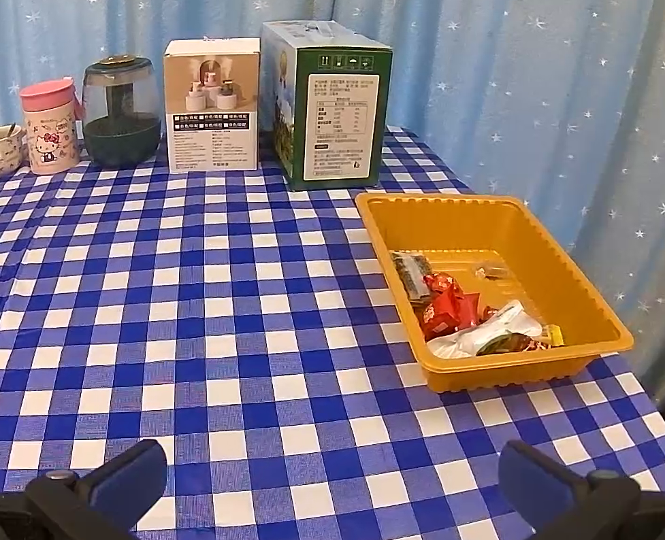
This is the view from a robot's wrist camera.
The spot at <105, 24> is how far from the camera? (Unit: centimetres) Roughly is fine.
Approx. 85 centimeters.
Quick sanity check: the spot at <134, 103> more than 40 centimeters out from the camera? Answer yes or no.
Yes.
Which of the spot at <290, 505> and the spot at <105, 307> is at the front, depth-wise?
The spot at <290, 505>.
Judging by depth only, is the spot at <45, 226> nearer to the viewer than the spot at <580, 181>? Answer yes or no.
Yes.
